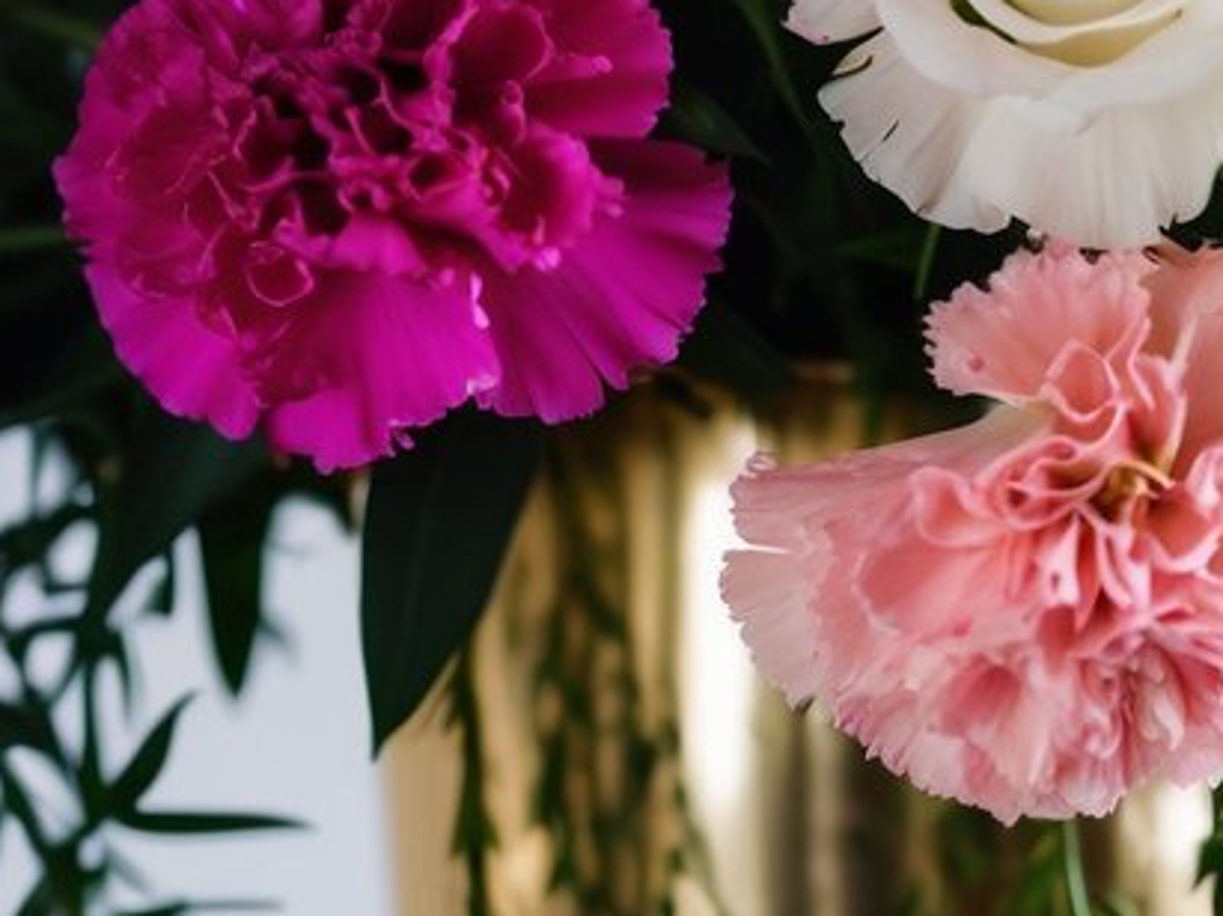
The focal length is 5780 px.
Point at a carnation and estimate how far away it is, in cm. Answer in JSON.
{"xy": [1078, 545], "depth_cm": 58.2}
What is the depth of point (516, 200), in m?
0.60
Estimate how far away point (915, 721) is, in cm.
58.9
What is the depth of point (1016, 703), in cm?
58.5
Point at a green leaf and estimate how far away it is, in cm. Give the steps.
Pixel: (435, 554)
Opposite edges: (373, 747), (486, 411)
Size in the image = sqrt((486 - 373)^2 + (747 - 411)^2) = 354 px
Physical size: about 4.0 cm
Depth = focal length * physical size / size in the image = 5780 * 4.0 / 354 = 65.3 cm
